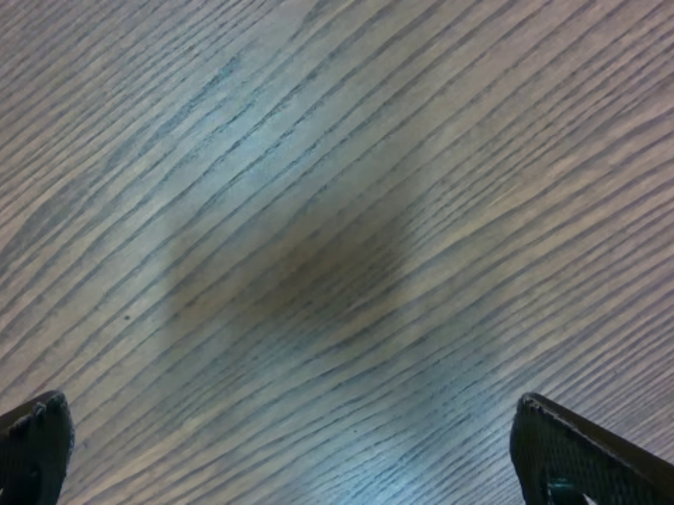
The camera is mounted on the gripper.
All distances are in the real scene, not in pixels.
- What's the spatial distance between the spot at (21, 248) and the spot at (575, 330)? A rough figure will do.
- approx 25 cm
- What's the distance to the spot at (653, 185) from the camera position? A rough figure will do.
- I'd estimate 22 cm.
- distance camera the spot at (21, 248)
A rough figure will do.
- The spot at (21, 248) sits about 19 cm away.
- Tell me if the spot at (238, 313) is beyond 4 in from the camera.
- Yes
